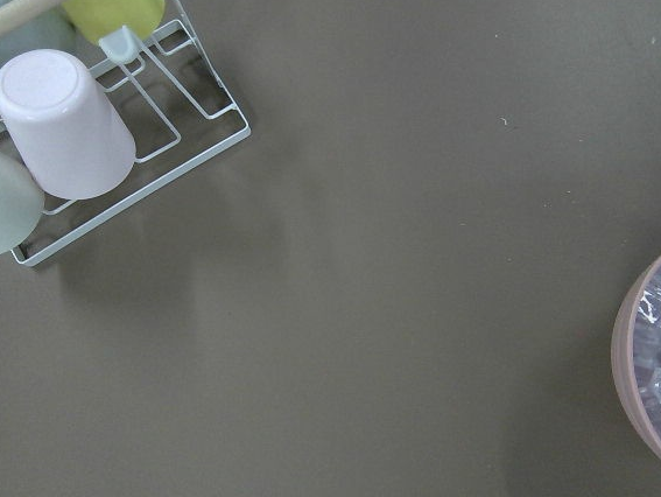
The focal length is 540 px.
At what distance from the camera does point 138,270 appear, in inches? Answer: 19
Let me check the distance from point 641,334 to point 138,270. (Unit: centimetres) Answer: 39
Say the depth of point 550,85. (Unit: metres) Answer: 0.49
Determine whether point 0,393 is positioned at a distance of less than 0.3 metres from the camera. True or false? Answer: false
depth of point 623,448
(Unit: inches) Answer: 17
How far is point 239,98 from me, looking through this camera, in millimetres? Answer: 500
